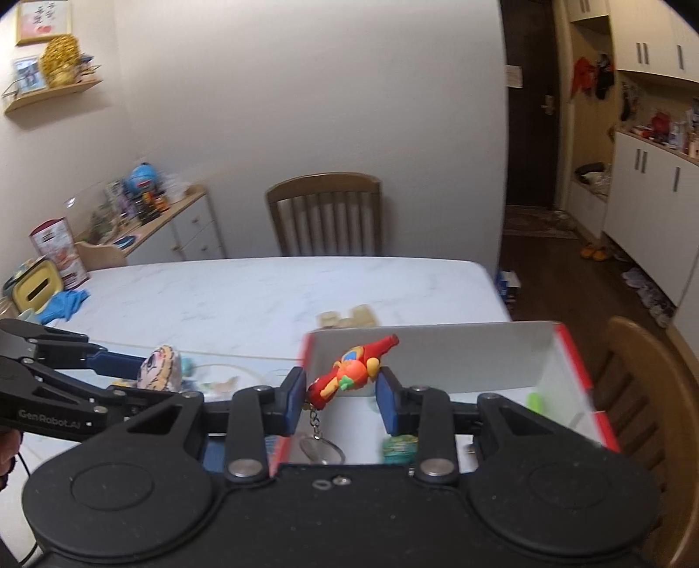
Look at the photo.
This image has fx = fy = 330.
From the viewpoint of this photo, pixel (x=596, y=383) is 48 centimetres away.
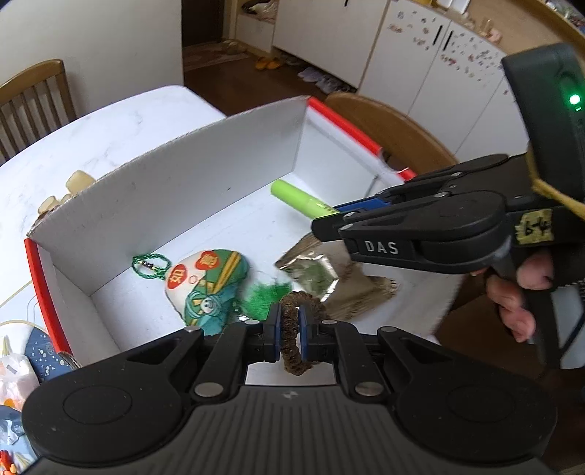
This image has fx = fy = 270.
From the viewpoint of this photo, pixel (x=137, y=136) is 34 centimetres away.
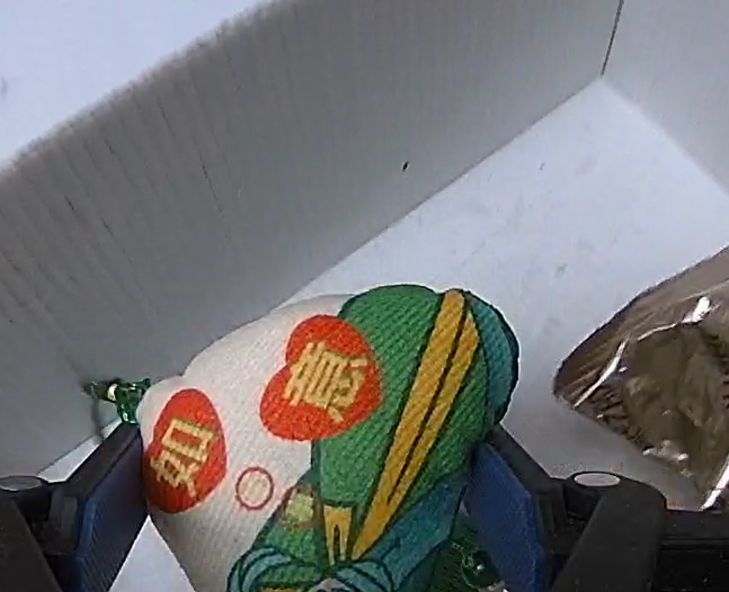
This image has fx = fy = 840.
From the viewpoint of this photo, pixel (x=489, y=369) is 14 centimetres away.
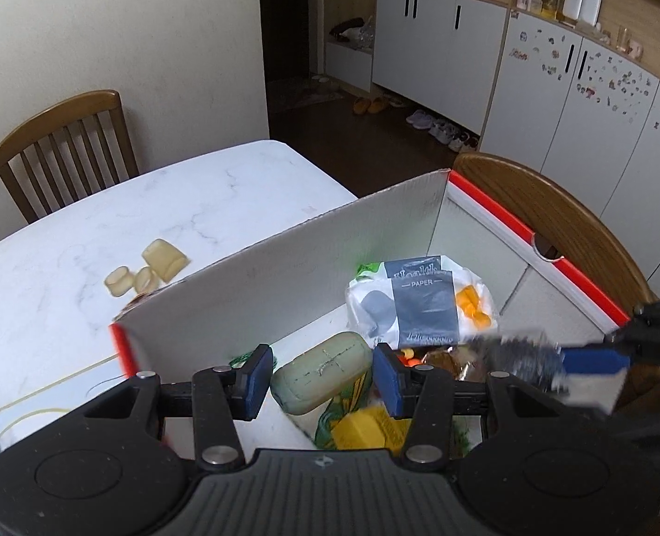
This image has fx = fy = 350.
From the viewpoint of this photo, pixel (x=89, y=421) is 6 centimetres away.
